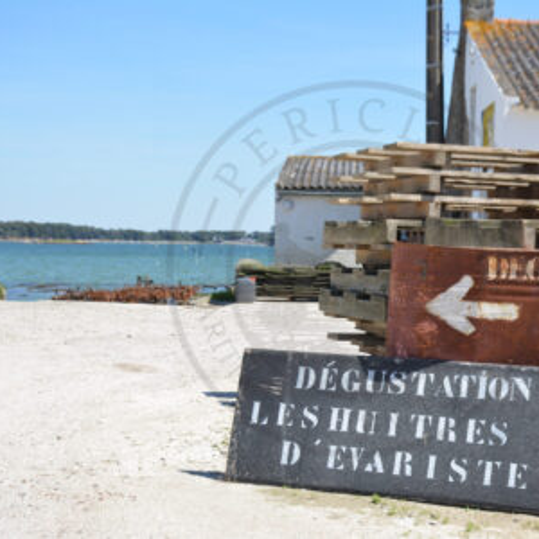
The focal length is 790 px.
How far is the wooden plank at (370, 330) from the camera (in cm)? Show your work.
Edges: (354, 321), (385, 331)
Physical size ~ 25.9 cm
Apparent size = sqrt((385 - 354)**2 + (331 - 321)**2) = 33 px
Depth = focal length * physical size / apparent size = 790 * 25.9 / 33 = 620.0 cm
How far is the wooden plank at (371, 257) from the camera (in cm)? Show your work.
Edges: (355, 255), (391, 255)
Physical size ~ 27.4 cm
Apparent size = 391 - 355 = 36 px
Depth = focal length * physical size / apparent size = 790 * 27.4 / 36 = 601.3 cm
